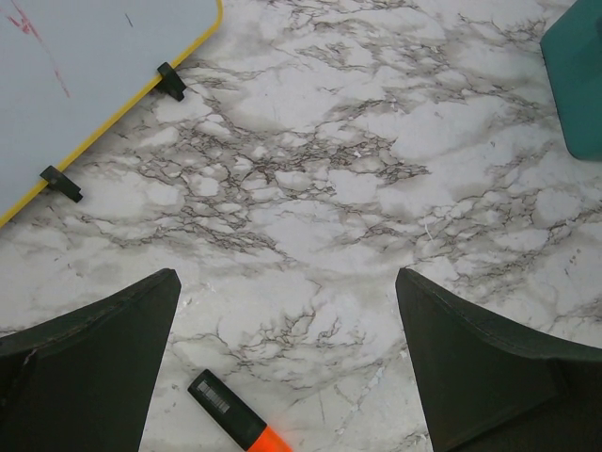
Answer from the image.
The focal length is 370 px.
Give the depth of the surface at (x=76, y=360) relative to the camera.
8.3 centimetres

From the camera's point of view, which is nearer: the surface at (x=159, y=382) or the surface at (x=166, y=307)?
The surface at (x=166, y=307)

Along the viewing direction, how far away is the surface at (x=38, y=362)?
7.0 centimetres

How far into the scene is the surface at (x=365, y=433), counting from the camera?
34.5 centimetres

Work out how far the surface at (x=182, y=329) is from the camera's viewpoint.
34.0 centimetres

